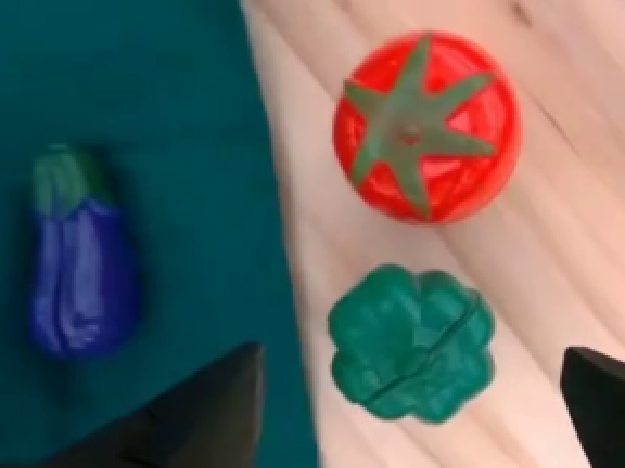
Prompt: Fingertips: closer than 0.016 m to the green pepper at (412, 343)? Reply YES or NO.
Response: NO

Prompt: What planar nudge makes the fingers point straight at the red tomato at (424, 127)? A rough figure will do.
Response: Right: 0.01 m, then up: 0.05 m

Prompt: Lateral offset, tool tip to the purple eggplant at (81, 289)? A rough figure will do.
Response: Left: 0.11 m

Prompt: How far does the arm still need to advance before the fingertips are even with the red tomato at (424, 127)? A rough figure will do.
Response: 0.04 m

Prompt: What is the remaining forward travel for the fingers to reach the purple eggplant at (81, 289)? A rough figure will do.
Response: 0.06 m

